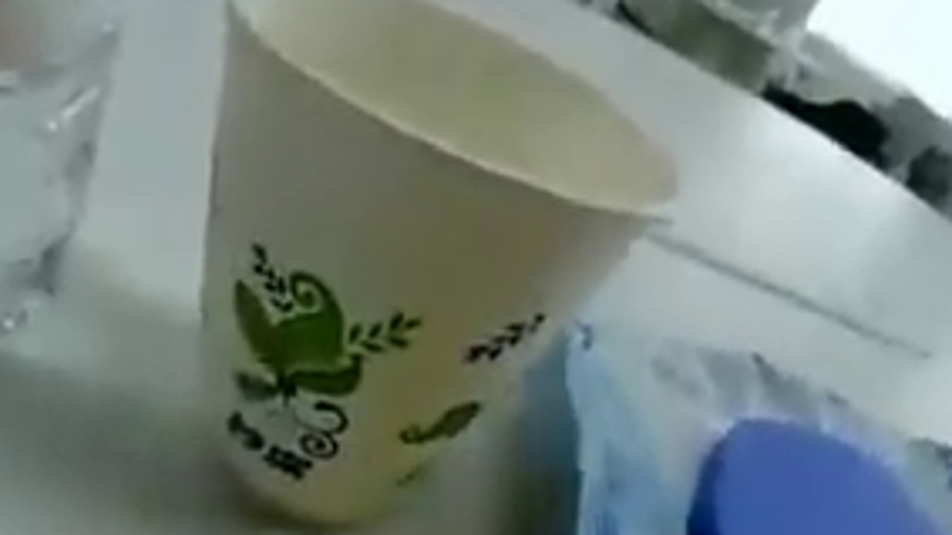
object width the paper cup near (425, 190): 5.8 cm
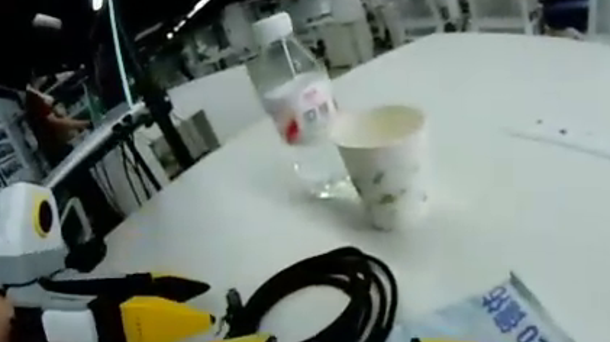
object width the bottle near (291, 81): 5.6 cm
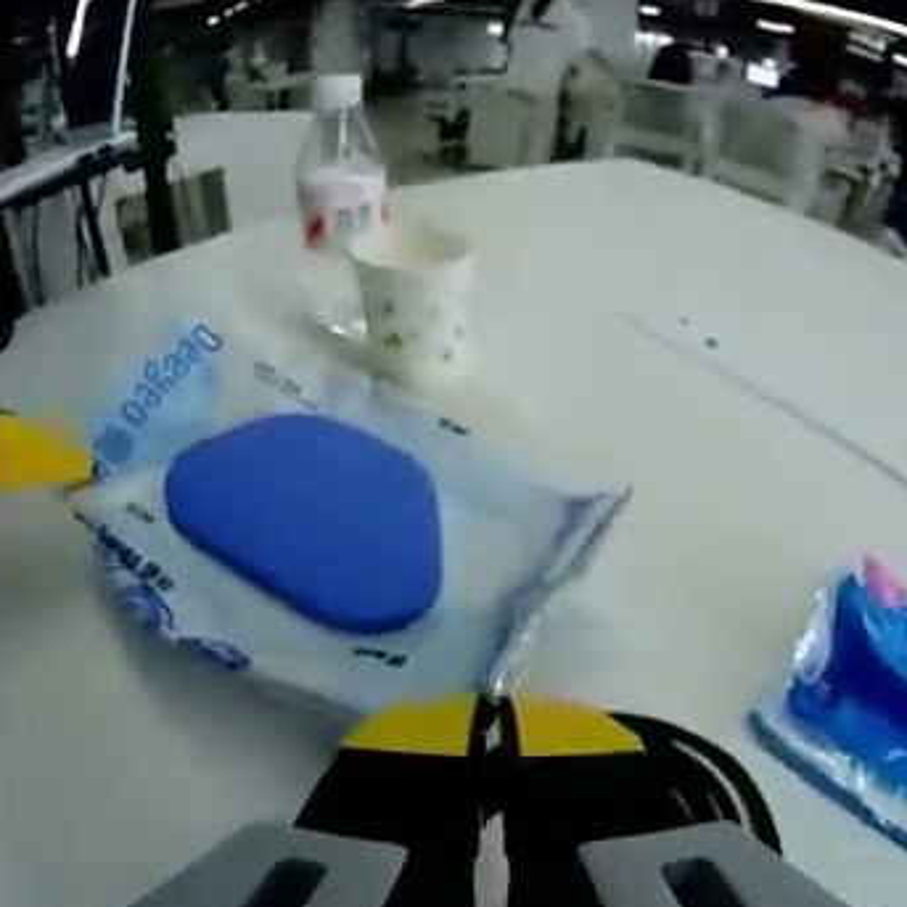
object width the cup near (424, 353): 5.8 cm
